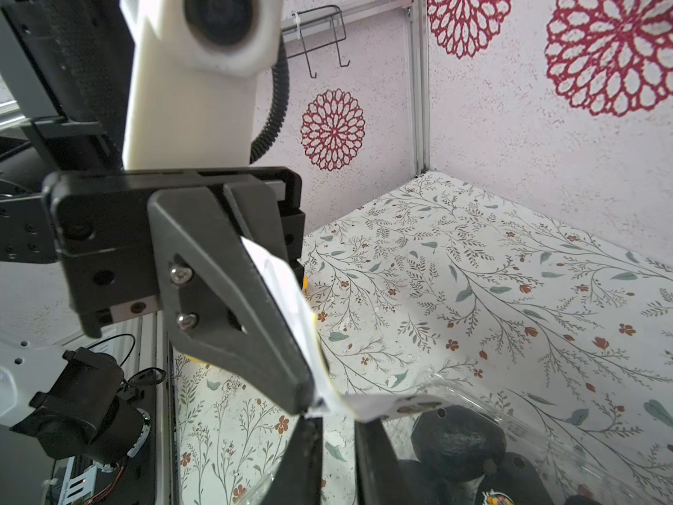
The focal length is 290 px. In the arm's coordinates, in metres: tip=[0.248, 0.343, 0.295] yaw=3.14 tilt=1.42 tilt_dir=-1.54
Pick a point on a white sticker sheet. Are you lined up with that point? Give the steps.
White sticker sheet: pixel (282, 285)
Spot straight below the gripper: (340, 415)
Offset right in the image ~ -0.007 m
Offset up in the image ~ 0.013 m
Image right, in the arm's axes = (cos(yaw), sin(yaw)) = (cos(3.14), sin(3.14)) = (-1.000, 0.002)
Image up, in the arm's axes = (-sin(yaw), cos(yaw)) = (-0.002, -1.000)
Move = offset right * image right + offset up * image up = -0.007 * (-1.000, 0.002) + 0.013 * (-0.002, -1.000) = (0.007, -0.013) m
Goal = tip + move = (0.248, 0.343) + (0.007, -0.013) = (0.255, 0.330) m
Distance to move = sqrt(0.007**2 + (-0.013)**2) = 0.015 m
Lined up (within 0.02 m)? 0.015 < 0.02, so yes
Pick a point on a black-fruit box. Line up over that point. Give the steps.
Black-fruit box: pixel (456, 440)
Spot straight below the gripper: (340, 415)
Offset right in the image ~ 0.060 m
Offset up in the image ~ 0.072 m, ignoring height (the point only appears below the landing spot because of the viewpoint)
Image right, in the arm's axes = (cos(yaw), sin(yaw)) = (cos(3.14), sin(3.14)) = (-1.000, 0.002)
Image up, in the arm's axes = (-sin(yaw), cos(yaw)) = (-0.002, -1.000)
Move = offset right * image right + offset up * image up = 0.060 * (-1.000, 0.002) + 0.072 * (-0.002, -1.000) = (-0.060, -0.072) m
Goal = tip + move = (0.248, 0.343) + (-0.060, -0.072) = (0.188, 0.271) m
Distance to move = sqrt((-0.060)**2 + (-0.072)**2) = 0.094 m
Lined up before the move (within 0.02 m)? 0.094 >= 0.02, so no
